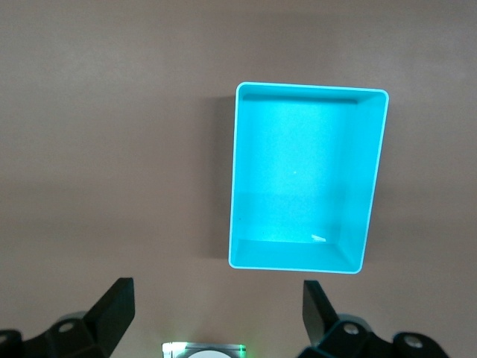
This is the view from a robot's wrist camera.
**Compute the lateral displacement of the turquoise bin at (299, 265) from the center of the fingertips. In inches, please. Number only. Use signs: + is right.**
4.9

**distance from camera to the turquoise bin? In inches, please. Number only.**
21.0

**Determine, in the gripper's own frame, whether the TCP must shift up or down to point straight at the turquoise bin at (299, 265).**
down

